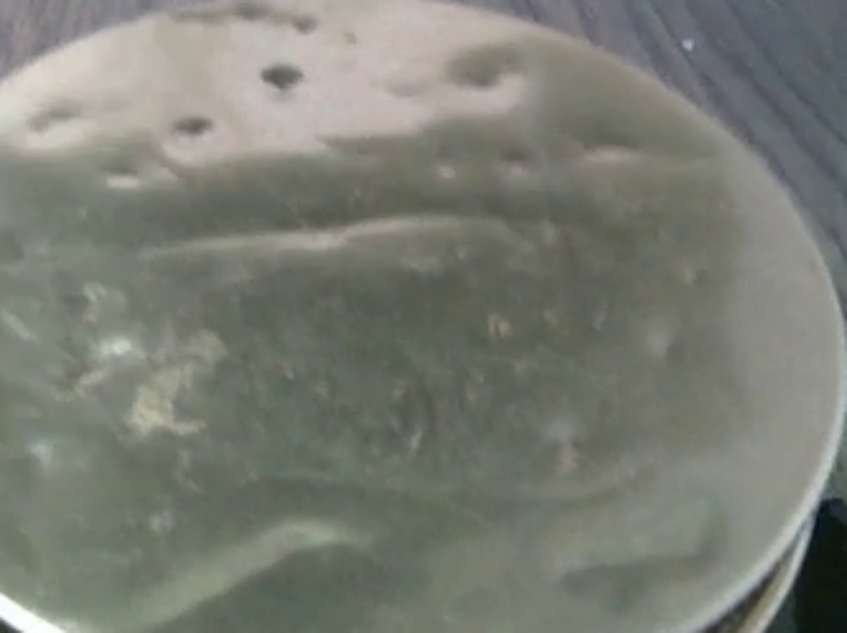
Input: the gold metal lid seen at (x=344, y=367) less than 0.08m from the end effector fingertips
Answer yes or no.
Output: Yes
